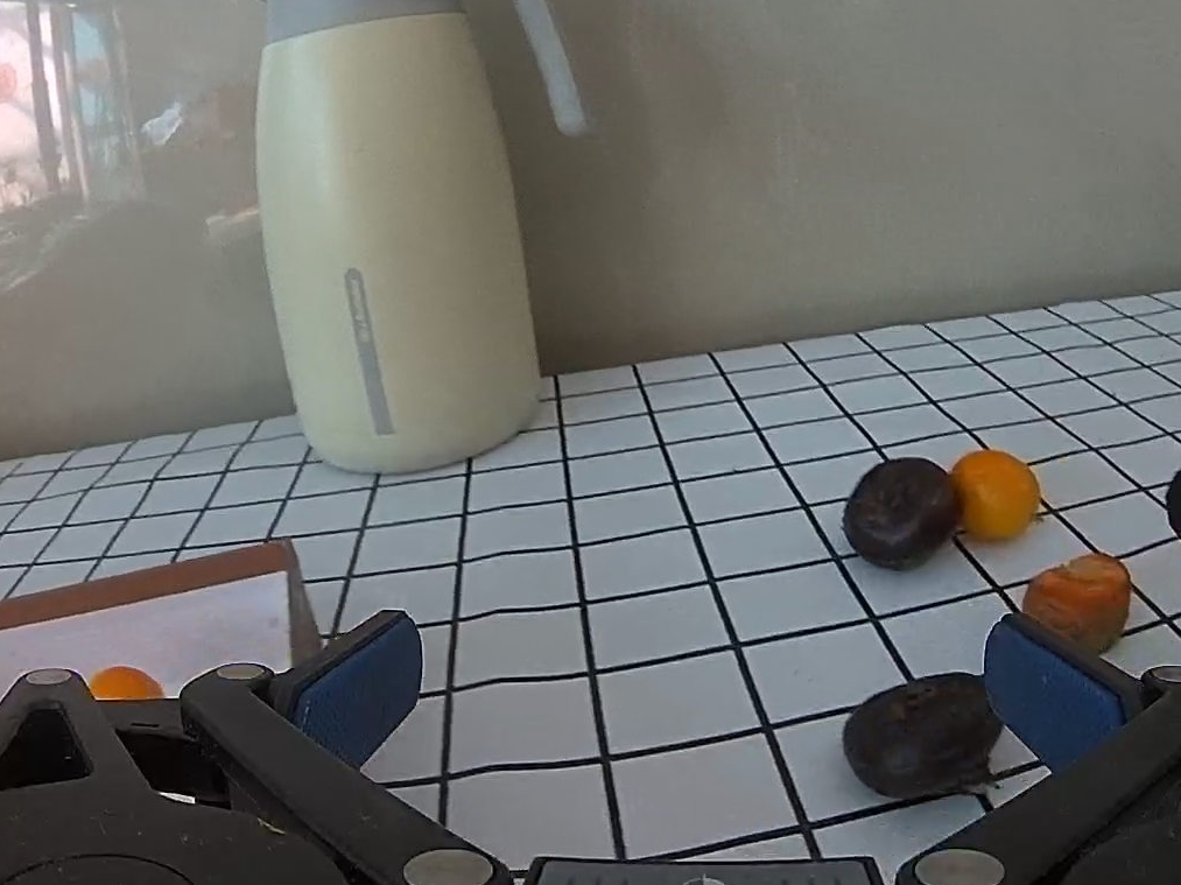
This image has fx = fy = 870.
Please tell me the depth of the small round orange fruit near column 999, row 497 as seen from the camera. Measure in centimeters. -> about 30.8 cm
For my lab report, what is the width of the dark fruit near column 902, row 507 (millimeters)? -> about 42 mm
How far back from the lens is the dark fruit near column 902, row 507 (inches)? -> about 11.9 in
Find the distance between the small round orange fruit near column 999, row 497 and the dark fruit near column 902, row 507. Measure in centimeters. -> about 3.9 cm
